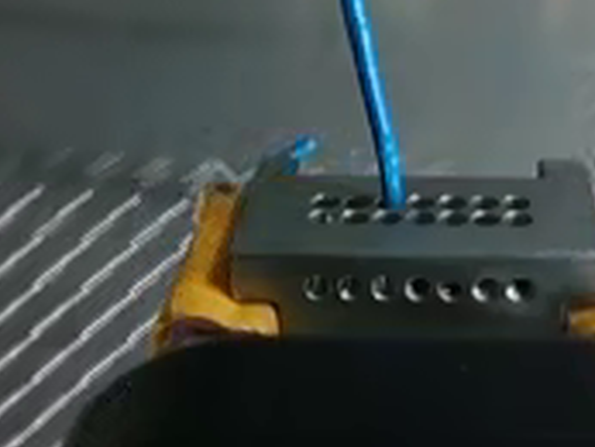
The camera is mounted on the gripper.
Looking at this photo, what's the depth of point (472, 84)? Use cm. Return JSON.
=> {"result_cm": 41.4}
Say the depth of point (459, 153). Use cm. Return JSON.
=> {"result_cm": 42.3}
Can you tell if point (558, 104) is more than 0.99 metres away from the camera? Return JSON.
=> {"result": false}
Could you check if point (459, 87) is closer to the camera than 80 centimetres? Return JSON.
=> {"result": true}
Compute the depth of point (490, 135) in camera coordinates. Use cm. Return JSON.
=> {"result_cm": 41.8}
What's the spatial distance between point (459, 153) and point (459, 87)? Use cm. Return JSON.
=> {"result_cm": 2.7}
